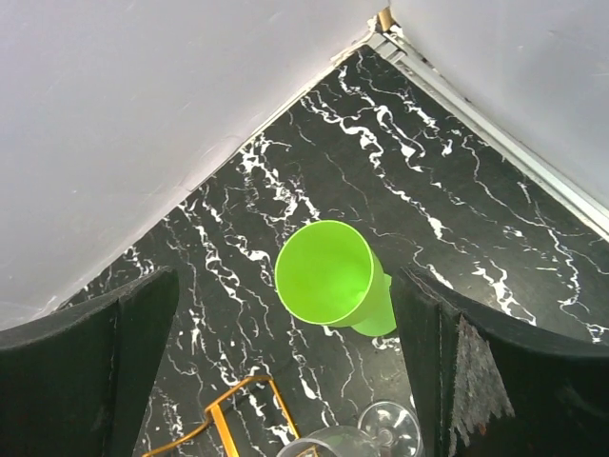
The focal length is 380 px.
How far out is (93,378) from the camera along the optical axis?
0.086 metres

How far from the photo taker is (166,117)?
527mm

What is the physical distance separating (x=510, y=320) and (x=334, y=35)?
57.2 centimetres

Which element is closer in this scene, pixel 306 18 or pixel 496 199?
pixel 496 199

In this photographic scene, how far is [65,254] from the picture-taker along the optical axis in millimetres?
608

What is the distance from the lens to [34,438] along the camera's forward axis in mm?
69

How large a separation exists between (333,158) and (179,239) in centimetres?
27.5

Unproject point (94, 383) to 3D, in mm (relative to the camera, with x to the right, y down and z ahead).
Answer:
(-49, 35, 87)

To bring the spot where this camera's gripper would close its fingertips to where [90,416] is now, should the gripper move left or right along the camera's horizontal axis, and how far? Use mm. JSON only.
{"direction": "left", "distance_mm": 42}

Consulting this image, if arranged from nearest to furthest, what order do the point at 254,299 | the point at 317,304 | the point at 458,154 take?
the point at 317,304, the point at 458,154, the point at 254,299

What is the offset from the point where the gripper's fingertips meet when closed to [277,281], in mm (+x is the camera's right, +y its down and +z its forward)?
(-15, 23, 156)

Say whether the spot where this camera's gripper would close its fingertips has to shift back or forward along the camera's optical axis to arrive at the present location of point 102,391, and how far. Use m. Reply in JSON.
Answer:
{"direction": "back", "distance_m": 0.059}

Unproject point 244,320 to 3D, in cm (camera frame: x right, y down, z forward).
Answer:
(-8.2, 11.8, 49.9)

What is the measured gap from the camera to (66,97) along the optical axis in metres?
0.448

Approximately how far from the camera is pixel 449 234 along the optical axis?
42.6 centimetres

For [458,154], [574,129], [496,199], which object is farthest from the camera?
[458,154]

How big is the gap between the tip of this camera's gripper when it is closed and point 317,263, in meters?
0.195

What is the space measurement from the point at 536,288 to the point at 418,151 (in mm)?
209

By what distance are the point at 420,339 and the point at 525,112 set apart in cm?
39.6

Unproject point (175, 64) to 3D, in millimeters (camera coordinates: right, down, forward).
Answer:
(-168, -218, 483)

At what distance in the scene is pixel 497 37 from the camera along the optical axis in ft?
1.258

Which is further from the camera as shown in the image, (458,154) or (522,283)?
(458,154)

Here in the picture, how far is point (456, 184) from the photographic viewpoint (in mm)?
442

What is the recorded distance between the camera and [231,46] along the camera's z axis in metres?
0.502

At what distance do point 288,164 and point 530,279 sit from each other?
1.121 feet

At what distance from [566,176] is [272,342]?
0.388 m

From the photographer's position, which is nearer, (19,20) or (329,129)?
(19,20)
